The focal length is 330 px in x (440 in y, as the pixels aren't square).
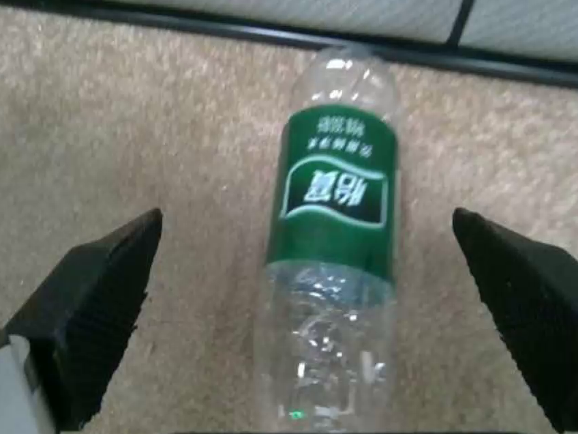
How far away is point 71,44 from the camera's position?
23.9 cm

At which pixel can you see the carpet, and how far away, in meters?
(86, 127), 0.217 meters

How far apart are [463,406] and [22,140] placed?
28.6cm

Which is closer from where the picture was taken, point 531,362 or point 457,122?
point 531,362

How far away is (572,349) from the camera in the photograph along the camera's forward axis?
75 millimetres

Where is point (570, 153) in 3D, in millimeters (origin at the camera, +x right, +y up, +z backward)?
(151, 26, -181)

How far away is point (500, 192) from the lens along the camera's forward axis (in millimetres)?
178

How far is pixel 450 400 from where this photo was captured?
15.2cm

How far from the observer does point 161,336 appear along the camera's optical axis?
172 millimetres

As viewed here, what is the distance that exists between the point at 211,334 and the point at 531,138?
19.0 centimetres

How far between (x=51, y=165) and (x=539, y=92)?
0.982 feet

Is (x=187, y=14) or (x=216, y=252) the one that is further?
(x=187, y=14)

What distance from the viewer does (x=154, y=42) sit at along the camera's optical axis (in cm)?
23.1

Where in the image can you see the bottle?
(335, 243)

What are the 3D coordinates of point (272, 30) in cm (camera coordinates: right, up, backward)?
(-1.1, 9.2, -21.7)

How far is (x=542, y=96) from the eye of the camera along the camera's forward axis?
19.2cm

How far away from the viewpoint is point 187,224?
0.626 ft

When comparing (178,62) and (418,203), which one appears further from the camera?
(178,62)

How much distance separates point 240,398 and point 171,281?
0.060m
